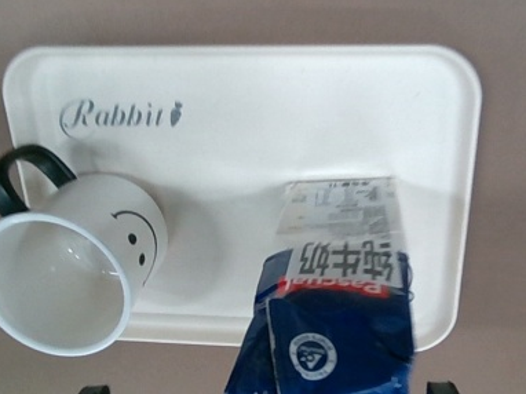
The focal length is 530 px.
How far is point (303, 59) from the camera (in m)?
0.334
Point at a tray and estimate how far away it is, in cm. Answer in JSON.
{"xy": [214, 127], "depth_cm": 35.5}
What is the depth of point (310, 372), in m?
0.194
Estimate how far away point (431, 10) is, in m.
0.319
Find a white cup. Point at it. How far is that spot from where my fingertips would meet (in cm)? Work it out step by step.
Where the fingertips would meet: at (269, 391), depth ≈ 16.4 cm
White cup: at (64, 267), depth ≈ 36.4 cm
Forward = object depth - fingertip depth = 36.4 - 16.4 = 20.0 cm
Right of the fingertips ≈ -15.4 cm
Down from the fingertips ≈ -1.2 cm
Distance = sqrt(forward^2 + right^2 + down^2) = sqrt(20.0^2 + (-15.4)^2 + (-1.2)^2) = 25.3 cm
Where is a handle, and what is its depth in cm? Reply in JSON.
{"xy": [3, 194], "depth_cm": 30.0}
